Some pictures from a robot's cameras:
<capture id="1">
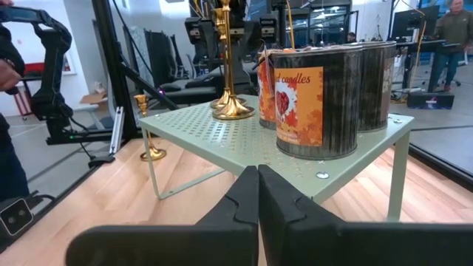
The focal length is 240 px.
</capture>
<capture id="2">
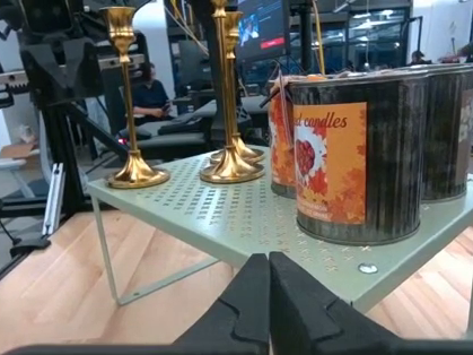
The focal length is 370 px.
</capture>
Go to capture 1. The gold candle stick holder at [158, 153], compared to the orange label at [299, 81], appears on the left side in the image.
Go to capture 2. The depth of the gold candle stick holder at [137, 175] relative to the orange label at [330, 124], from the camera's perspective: farther.
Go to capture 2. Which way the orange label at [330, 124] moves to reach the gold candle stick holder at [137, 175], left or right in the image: left.
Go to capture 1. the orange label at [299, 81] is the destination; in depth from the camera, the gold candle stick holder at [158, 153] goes closer
